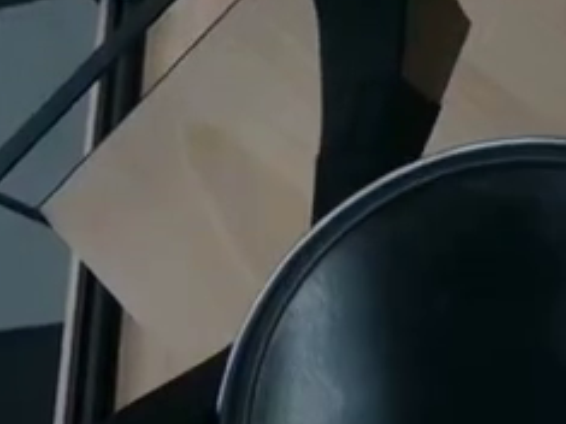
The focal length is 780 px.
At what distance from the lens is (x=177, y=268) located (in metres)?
0.320

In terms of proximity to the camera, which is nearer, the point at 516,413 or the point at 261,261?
the point at 516,413

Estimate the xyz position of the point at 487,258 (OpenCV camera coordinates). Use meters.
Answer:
(0.023, 0.005, 0.086)

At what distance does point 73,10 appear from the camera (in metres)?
1.938

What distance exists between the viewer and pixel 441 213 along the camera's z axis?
0.292 feet

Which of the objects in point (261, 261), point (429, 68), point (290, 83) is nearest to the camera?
point (429, 68)

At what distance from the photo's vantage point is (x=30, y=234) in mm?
1727

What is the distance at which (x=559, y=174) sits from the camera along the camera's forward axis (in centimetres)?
8.6

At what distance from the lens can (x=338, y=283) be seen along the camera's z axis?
0.296ft

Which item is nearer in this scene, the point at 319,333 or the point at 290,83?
the point at 319,333

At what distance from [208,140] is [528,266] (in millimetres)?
262

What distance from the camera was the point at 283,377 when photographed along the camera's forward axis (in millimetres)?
88

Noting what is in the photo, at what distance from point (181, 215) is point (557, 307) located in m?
0.256

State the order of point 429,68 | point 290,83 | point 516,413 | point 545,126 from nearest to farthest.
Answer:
1. point 516,413
2. point 429,68
3. point 545,126
4. point 290,83

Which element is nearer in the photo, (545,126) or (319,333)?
(319,333)

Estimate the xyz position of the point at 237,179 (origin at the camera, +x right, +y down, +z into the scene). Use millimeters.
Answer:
(-17, -13, 325)

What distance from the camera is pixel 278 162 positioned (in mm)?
320

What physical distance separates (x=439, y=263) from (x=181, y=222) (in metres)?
0.246

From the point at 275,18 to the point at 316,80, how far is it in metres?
0.040

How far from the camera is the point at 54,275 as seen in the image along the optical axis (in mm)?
1661

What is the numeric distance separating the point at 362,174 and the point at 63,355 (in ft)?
1.301

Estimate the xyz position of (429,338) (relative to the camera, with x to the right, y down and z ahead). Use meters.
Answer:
(0.016, 0.014, 0.086)
